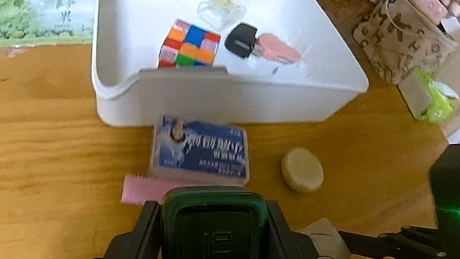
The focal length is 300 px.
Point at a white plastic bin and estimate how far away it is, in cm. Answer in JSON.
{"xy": [257, 100], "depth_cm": 28.8}
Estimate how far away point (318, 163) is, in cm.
32.3
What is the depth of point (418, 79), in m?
0.496
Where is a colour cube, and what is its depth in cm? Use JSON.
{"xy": [192, 45], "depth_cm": 29.3}
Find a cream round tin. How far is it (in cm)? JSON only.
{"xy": [302, 170], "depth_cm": 31.0}
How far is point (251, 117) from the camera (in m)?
0.322
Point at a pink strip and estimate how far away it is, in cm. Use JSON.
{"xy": [144, 189], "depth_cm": 23.3}
